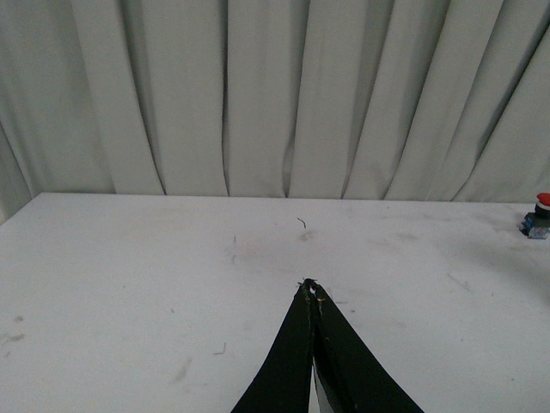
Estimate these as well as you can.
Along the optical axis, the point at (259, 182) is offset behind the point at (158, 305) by 22 centimetres.
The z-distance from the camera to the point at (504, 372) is 38 centimetres.
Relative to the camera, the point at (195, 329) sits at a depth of 41 centimetres.
